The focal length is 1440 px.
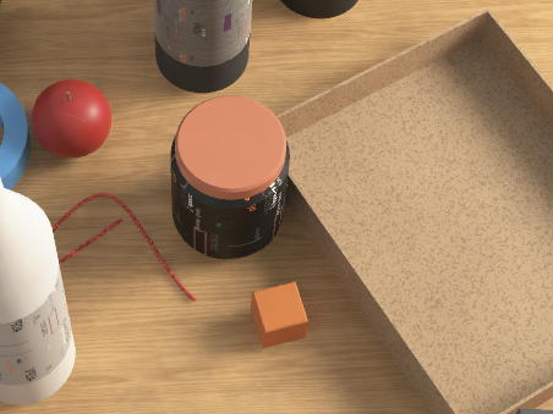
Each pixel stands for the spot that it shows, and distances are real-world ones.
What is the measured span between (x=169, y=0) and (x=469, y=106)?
0.265 metres

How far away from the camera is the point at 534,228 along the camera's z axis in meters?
1.112

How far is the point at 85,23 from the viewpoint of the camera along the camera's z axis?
3.873 feet

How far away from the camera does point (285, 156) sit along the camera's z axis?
1.026 metres

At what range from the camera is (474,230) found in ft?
3.638

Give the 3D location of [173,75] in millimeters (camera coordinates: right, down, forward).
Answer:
(-82, -105, 1146)

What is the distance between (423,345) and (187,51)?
28.6cm

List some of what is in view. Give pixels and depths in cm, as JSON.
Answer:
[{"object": "tray", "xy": [481, 227], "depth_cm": 111.0}, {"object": "jar", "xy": [229, 177], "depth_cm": 99.7}, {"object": "bottle", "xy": [0, 277], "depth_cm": 85.5}]

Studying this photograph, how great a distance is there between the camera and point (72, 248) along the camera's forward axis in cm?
108.8

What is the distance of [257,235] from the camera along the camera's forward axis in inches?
41.72

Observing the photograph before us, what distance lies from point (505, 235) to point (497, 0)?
0.222 meters

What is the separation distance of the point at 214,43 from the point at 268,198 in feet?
0.484

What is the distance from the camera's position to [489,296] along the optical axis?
1.084 m

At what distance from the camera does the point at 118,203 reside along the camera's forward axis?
3.632 ft

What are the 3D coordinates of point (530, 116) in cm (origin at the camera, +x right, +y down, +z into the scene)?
(20.4, -7.3, 115.8)
